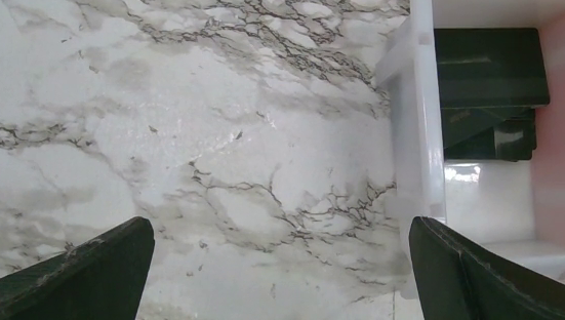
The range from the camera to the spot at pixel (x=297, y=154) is 297 millimeters.
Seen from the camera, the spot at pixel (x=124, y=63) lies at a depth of 294 millimeters.
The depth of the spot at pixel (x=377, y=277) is 294 millimeters.
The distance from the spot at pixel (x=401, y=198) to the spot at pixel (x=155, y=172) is 158 millimeters.
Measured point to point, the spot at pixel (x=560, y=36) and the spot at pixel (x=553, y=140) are 65 millimeters apart.
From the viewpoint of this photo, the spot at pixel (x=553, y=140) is 281 millimeters away.
